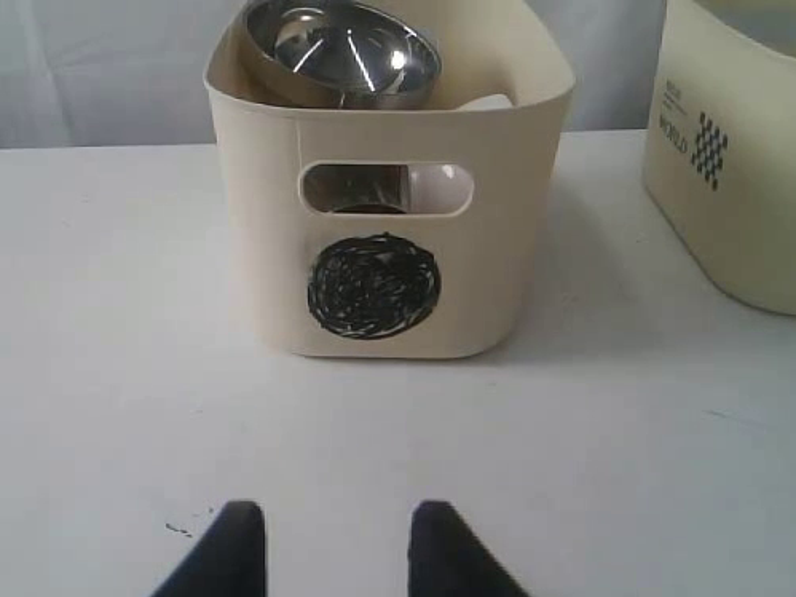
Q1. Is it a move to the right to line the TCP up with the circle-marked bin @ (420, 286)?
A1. yes

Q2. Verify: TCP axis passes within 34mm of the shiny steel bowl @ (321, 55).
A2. no

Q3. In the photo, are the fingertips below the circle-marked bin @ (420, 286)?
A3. yes

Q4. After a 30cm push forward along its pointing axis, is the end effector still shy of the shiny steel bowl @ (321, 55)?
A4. yes

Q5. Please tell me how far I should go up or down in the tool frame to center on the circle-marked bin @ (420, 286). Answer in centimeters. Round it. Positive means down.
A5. 3

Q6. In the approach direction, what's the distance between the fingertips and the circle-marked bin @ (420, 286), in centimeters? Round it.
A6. 26

